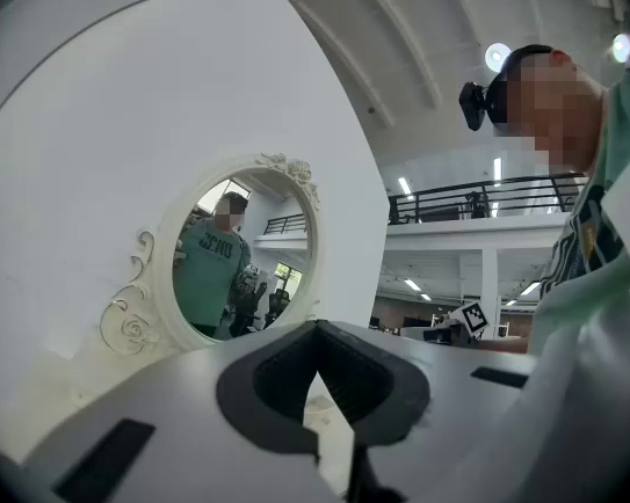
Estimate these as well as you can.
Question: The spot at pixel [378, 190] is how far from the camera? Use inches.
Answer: approx. 47.4 in

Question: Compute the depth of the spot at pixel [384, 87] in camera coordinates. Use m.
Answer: approx. 2.854 m

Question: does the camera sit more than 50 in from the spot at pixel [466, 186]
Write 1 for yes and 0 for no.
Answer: 1

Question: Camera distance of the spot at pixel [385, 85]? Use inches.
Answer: approx. 110.3 in

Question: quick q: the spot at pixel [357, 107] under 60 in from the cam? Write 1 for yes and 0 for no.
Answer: 0

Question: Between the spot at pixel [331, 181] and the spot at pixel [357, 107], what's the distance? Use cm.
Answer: approx. 427.1 cm

